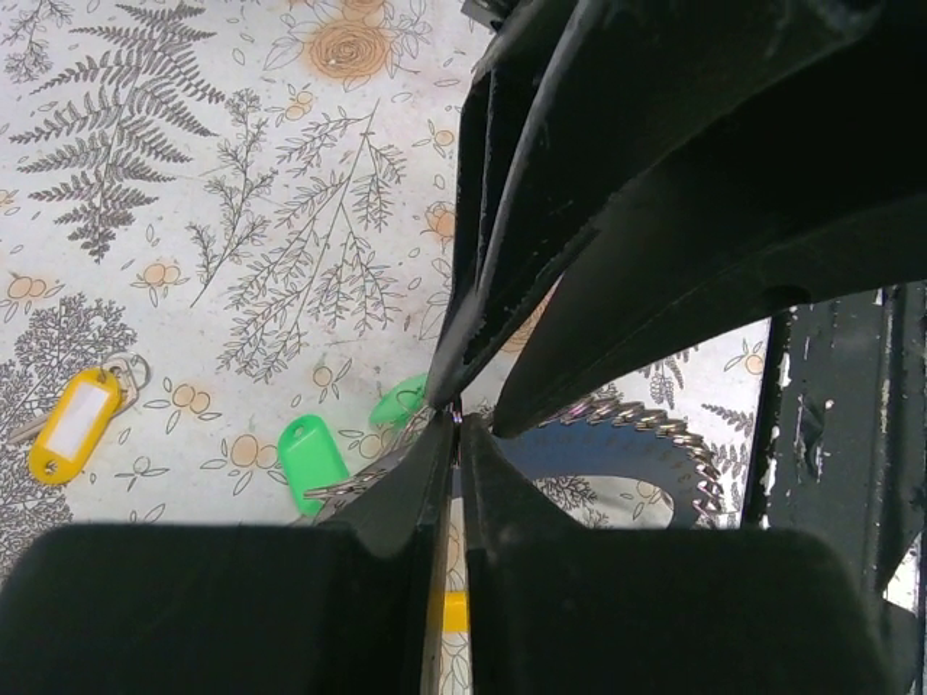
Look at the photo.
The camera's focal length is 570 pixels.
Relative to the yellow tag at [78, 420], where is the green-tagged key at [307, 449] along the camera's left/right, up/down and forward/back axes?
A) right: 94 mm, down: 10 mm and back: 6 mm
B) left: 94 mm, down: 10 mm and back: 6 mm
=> A
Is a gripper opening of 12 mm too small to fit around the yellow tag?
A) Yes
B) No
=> A
